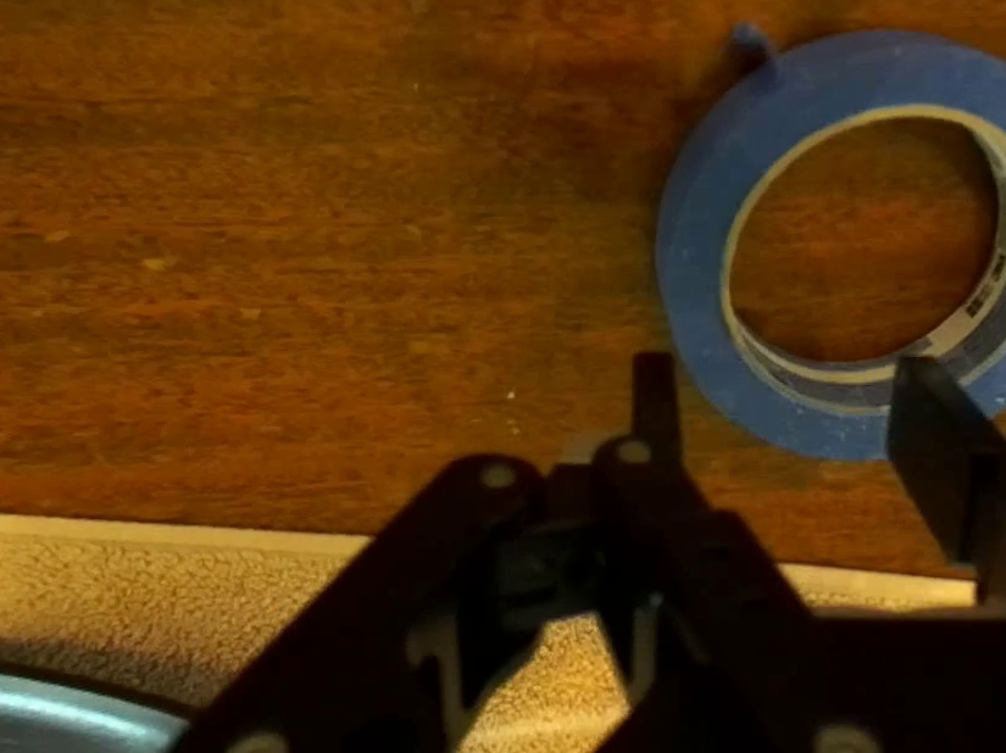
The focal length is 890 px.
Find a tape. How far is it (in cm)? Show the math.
Location: (863, 78)
Edge pixels: (805, 454), (951, 43)
Size in the image = √((951 − 805)² + (454 − 43)²) = 436 px
Actual size ≈ 10.6 cm
Depth = focal length × actual size / size in the image = 890 × 10.6 / 436 = 21.6 cm
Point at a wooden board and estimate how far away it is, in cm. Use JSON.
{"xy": [262, 117], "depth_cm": 21.3}
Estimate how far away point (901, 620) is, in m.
0.096
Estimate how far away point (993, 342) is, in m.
0.237
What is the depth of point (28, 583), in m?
0.255
